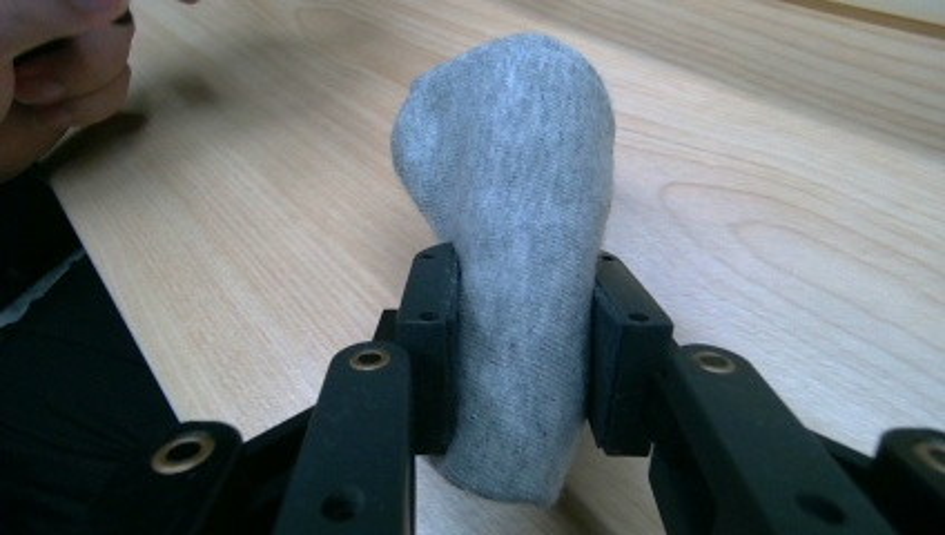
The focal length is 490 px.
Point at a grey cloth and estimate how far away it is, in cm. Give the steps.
Location: (502, 128)
Edge pixels: (489, 496), (507, 39)
Size in pixels = sqrt((507 - 489)^2 + (496 - 39)^2) = 457 px
Actual size: about 7.5 cm
Depth = focal length * actual size / size in pixels = 490 * 7.5 / 457 = 8.0 cm
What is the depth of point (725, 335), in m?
0.111
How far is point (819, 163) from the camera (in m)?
0.126
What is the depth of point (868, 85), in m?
0.134
